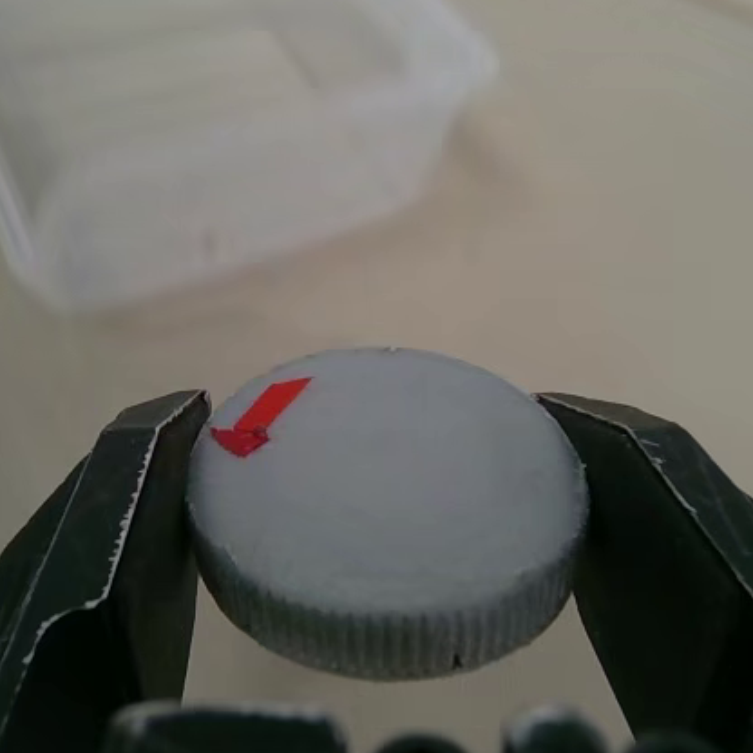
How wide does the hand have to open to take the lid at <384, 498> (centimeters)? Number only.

4.4

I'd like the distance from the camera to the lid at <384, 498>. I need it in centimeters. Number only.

7.8

